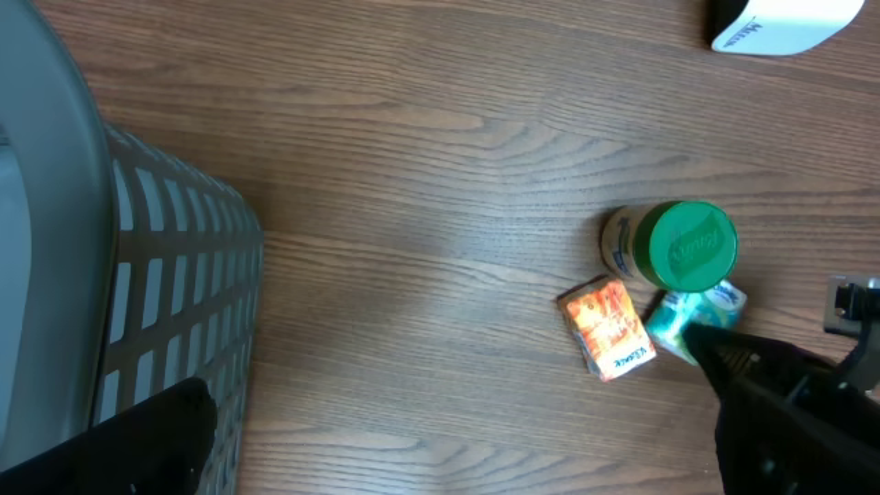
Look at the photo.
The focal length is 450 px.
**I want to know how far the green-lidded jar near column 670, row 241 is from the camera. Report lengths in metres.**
Roughly 0.31 metres

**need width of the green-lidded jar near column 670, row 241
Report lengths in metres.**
Roughly 0.06 metres

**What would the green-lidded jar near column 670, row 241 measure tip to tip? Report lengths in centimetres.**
Roughly 10 centimetres

